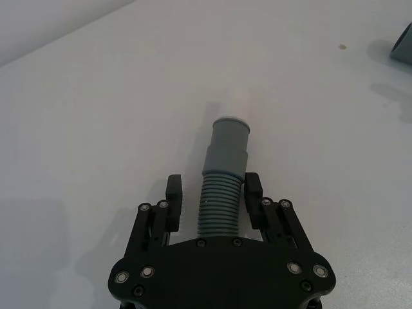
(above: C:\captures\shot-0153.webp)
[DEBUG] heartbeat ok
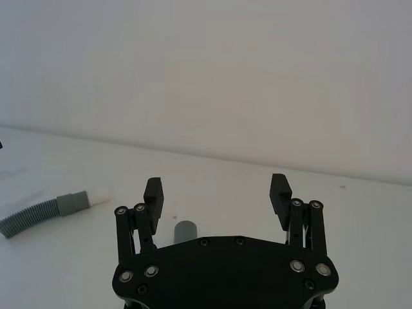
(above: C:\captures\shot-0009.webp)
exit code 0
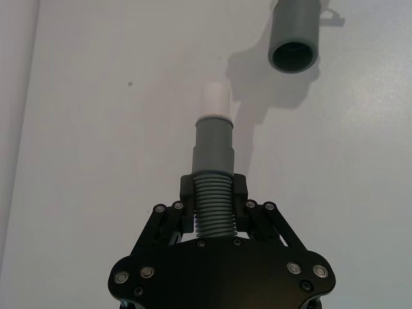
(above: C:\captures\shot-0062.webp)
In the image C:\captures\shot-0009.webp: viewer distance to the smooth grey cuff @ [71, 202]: 379 millimetres
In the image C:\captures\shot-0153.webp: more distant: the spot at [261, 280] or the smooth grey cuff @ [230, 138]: The smooth grey cuff @ [230, 138]
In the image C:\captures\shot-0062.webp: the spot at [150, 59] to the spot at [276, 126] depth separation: 55 millimetres
